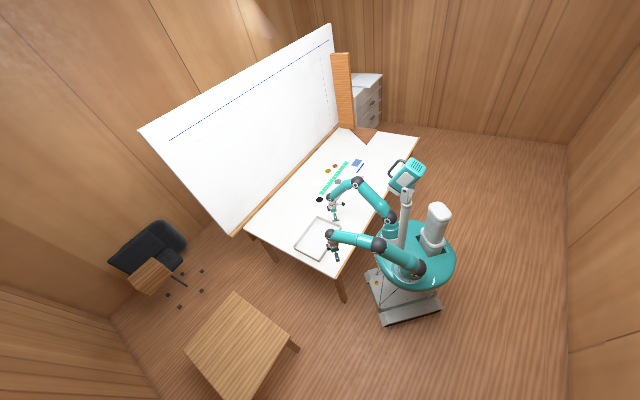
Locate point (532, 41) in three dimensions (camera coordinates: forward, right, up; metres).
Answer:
(2.585, 2.434, 1.816)

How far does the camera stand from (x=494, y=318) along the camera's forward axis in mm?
1918

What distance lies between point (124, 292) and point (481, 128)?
17.525 ft

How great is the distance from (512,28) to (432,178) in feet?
6.162

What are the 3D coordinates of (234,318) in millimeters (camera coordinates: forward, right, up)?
(1869, -708, -982)

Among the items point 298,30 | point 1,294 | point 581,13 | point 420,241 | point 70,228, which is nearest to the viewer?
point 420,241

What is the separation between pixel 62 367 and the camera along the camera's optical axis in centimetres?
154.6

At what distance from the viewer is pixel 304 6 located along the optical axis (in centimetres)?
358.1

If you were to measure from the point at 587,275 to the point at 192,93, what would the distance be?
4119 mm

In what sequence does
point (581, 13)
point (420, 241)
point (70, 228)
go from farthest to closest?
point (581, 13), point (70, 228), point (420, 241)

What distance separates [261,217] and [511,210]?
2772 millimetres

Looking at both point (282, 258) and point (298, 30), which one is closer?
point (282, 258)

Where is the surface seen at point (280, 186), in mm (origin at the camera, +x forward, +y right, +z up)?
(2430, -425, 145)

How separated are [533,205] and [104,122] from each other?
4502 mm

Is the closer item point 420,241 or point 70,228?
point 420,241

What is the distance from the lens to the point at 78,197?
6.854 ft

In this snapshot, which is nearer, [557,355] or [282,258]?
[557,355]

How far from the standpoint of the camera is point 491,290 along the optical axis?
6.770 ft

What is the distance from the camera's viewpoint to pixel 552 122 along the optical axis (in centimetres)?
298.0

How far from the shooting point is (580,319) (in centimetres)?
168.7

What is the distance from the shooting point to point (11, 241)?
184.0cm

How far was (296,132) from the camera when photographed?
2439 millimetres

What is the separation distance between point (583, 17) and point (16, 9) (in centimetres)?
484.3
